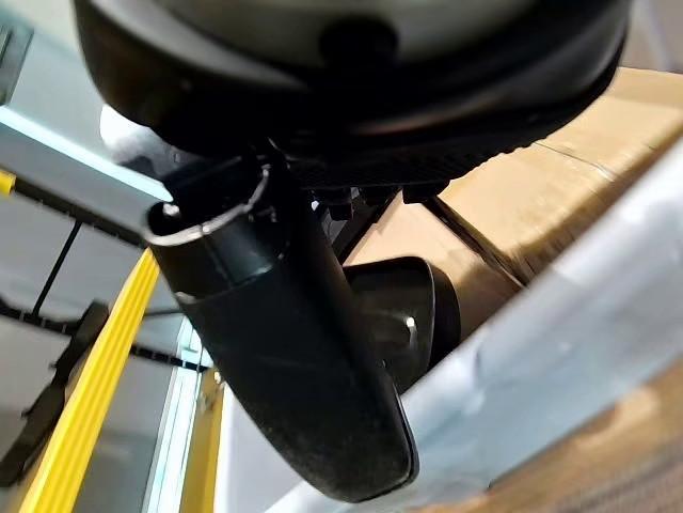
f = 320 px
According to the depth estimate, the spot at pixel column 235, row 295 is 6.7 cm from the camera.
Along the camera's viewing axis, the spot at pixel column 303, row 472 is 9.3 cm out.
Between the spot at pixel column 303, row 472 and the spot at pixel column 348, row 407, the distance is 2.7 cm.
